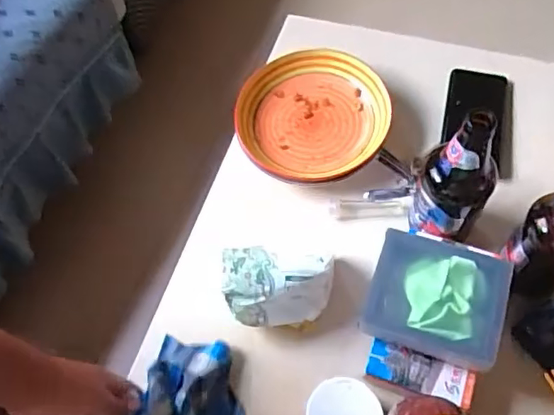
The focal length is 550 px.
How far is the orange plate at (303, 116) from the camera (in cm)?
73.7
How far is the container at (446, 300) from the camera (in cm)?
55.7
